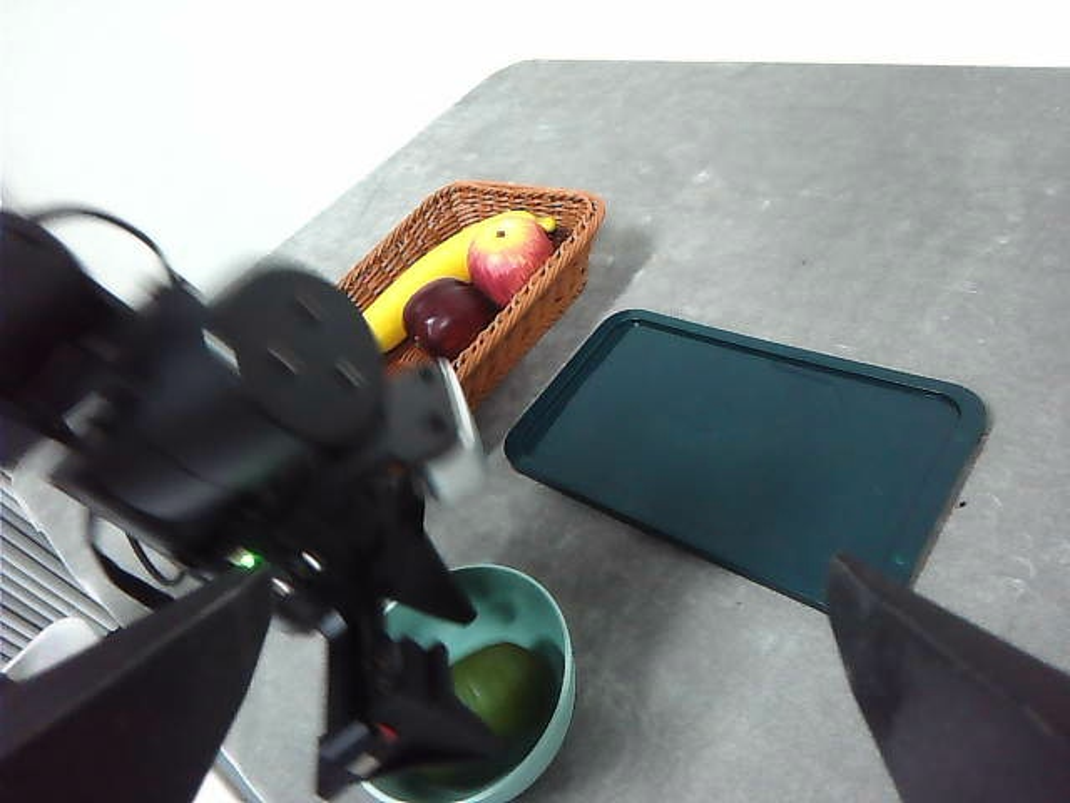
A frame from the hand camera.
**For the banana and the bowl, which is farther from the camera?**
the banana

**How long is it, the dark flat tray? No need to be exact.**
approximately 11 inches

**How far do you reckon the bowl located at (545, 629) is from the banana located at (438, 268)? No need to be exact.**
approximately 13 inches

